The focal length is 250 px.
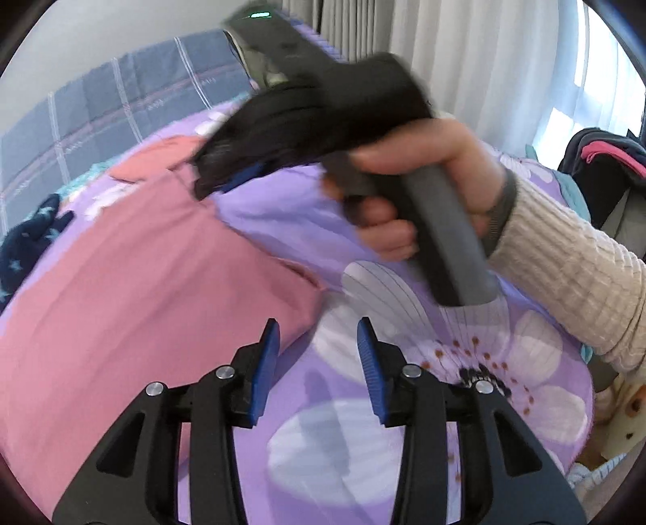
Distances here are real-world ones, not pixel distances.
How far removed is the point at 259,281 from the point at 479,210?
0.449ft

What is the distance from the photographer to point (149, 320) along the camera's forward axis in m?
0.136

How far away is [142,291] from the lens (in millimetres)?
153

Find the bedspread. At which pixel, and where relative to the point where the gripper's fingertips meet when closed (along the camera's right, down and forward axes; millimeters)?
(350, 444), offset (16, 61, -25)

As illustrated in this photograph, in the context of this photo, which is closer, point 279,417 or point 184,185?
point 279,417

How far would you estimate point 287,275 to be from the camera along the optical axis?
0.160 meters

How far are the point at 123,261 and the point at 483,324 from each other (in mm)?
297

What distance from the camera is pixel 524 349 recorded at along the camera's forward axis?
0.131 metres

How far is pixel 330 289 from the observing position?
0.165 meters

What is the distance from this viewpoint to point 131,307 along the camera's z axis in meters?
0.143

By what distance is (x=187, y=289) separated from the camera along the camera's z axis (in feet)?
0.502

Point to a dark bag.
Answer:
(606, 162)

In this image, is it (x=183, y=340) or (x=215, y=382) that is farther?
(x=183, y=340)

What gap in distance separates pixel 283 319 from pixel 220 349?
0.137ft

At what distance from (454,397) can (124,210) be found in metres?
0.325

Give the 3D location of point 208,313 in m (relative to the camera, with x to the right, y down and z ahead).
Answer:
(-0.070, 0.032, 0.142)

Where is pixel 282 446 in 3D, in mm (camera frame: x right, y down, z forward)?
(-20, 96, 103)

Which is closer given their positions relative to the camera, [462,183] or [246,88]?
[462,183]

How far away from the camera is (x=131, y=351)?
120 millimetres
